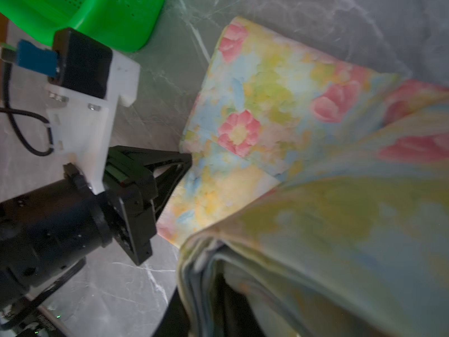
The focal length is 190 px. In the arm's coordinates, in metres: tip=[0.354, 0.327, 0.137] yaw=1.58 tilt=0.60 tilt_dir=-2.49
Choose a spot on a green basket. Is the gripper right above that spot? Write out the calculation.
Green basket: pixel (118, 22)
Spot straight below the gripper: (248, 212)
Error right in the image: about -0.118 m
Error up in the image: about 0.184 m
Image right, in the arm's axes = (cos(yaw), sin(yaw)) = (cos(1.58), sin(1.58)) = (-0.009, 1.000)
Image up, in the arm's axes = (-sin(yaw), cos(yaw)) = (-1.000, -0.009)
Move = error right * image right + error up * image up = -0.118 * (-0.009, 1.000) + 0.184 * (-1.000, -0.009) = (-0.183, -0.120) m
Target = tip + move = (0.354, 0.327) + (-0.183, -0.120) = (0.171, 0.207) m
Length of the move = sqrt((-0.183)^2 + (-0.120)^2) = 0.219 m
Lined up (within 0.02 m)? 0.219 >= 0.02, so no
